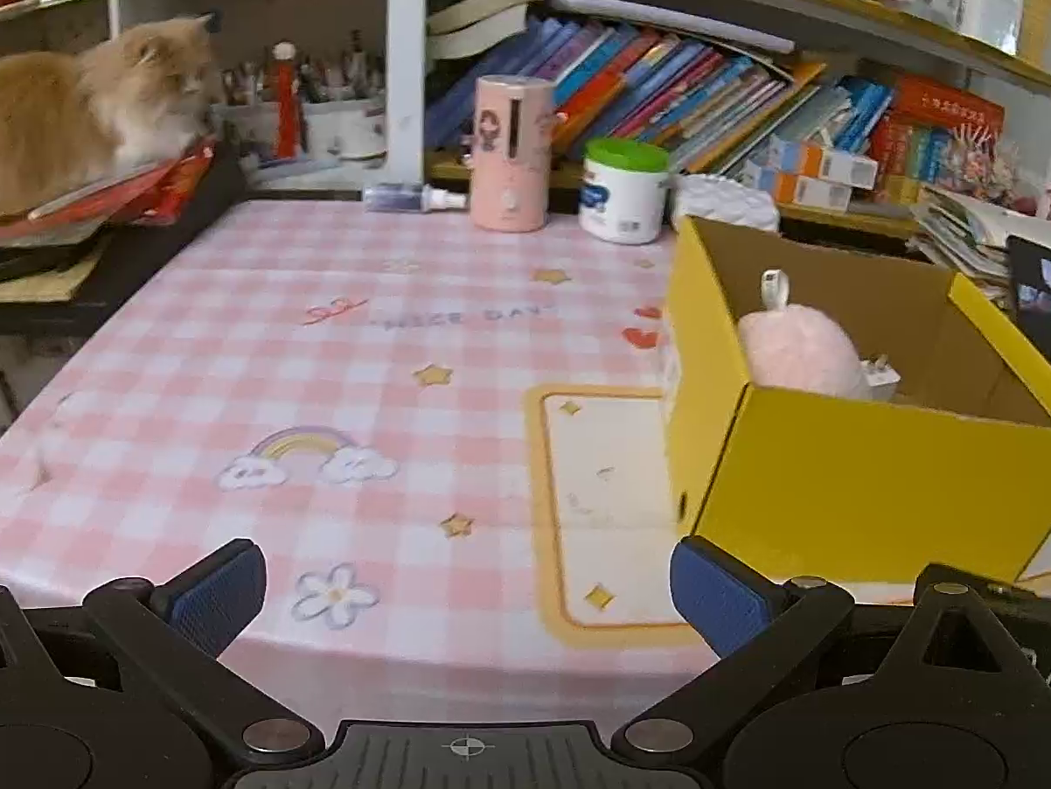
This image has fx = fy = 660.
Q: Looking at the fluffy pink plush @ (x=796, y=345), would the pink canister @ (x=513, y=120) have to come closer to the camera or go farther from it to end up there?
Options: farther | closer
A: closer
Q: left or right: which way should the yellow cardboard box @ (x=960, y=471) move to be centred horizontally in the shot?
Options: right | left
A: left
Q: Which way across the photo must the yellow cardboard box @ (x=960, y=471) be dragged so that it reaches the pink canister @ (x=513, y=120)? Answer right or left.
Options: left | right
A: left
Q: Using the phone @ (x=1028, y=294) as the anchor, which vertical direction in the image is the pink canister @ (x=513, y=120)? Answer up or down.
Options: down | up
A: up
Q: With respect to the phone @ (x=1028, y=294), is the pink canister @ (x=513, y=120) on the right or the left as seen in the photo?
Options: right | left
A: left
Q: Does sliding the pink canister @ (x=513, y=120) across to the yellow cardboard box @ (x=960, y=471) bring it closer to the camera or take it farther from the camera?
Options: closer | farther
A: closer
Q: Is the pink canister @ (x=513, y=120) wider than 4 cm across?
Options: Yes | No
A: Yes
